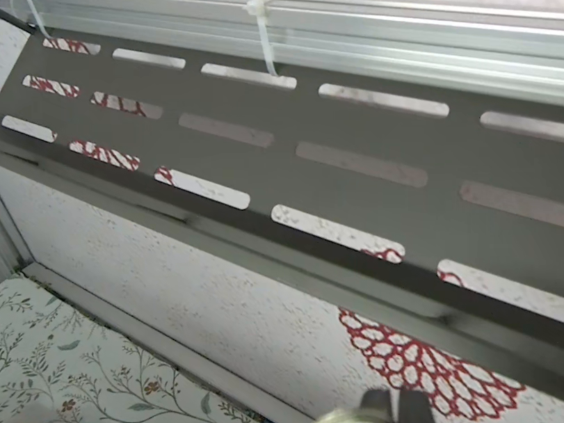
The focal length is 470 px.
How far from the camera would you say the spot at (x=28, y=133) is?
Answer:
around 41.7 cm
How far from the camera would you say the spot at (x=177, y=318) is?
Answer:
around 67.9 cm
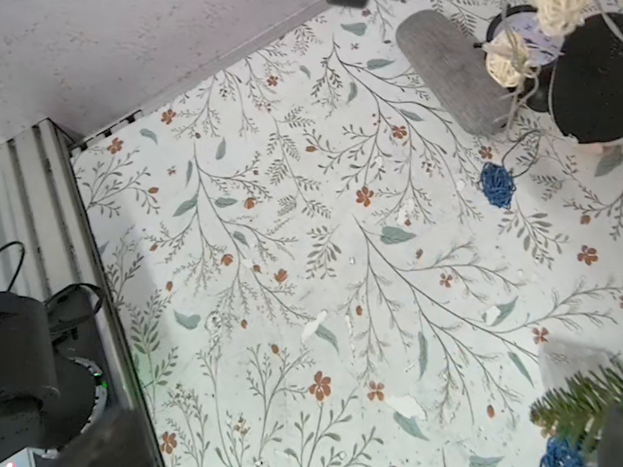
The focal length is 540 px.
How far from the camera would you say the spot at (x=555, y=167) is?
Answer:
around 49.0 cm
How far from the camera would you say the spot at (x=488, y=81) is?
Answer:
around 50.4 cm
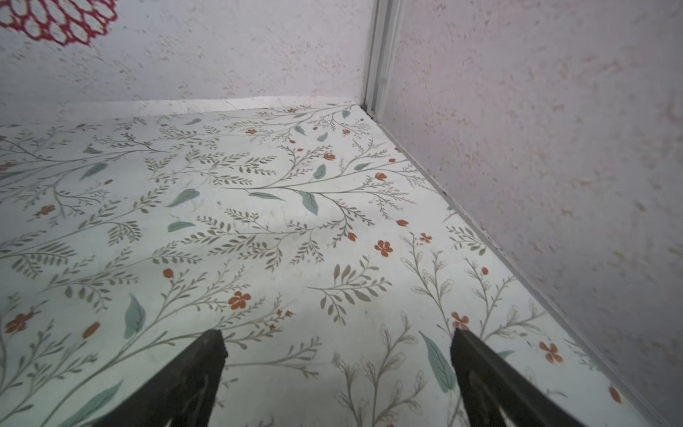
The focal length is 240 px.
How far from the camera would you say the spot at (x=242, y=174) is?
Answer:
around 28.4 cm
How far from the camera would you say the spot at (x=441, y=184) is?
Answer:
around 37.4 cm
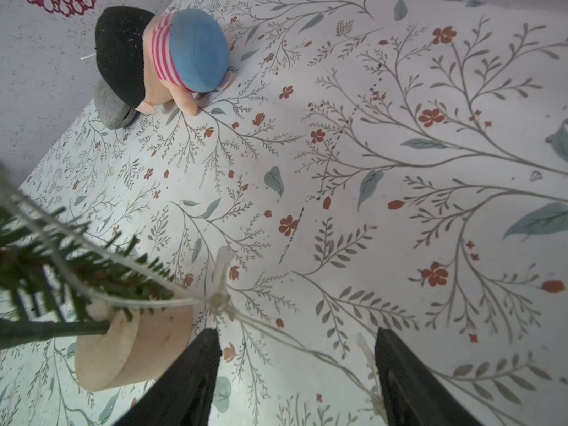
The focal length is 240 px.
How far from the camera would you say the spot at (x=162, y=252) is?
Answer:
around 26.6 cm
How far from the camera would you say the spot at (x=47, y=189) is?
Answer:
around 50.1 cm
